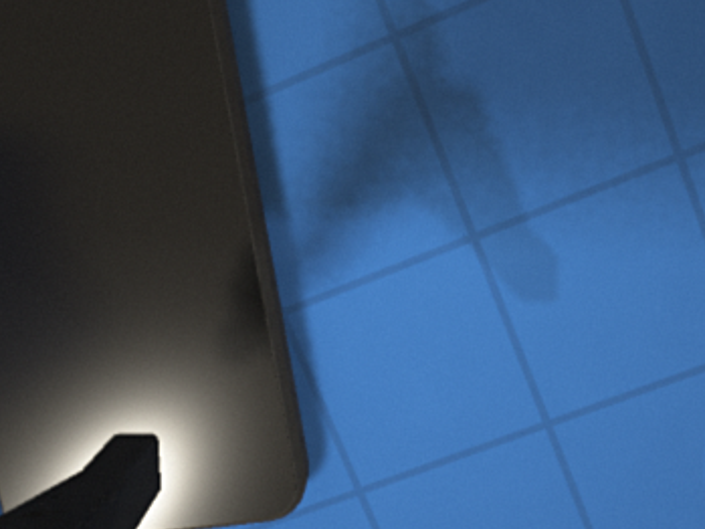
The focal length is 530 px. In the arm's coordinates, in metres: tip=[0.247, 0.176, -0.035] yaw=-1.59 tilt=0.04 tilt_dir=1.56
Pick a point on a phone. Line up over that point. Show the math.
Phone: pixel (91, 170)
Going straight down, the gripper lands at: (420, 376)
Gap right in the image: about -0.067 m
Gap up in the image: about 0.046 m
Image right, in the arm's axes = (cos(yaw), sin(yaw)) = (cos(-1.59), sin(-1.59)) = (-0.019, -1.000)
Image up, in the arm's axes = (-sin(yaw), cos(yaw)) = (1.000, -0.019)
Move = gap right * image right + gap up * image up = -0.067 * (-0.019, -1.000) + 0.046 * (1.000, -0.019) = (0.047, 0.066) m
Goal = tip + move = (0.247, 0.176) + (0.047, 0.066) = (0.294, 0.242) m
Length of the move = sqrt(0.047^2 + 0.066^2) = 0.081 m
Lined up to begin with (within 0.02 m)? 0.081 >= 0.02, so no
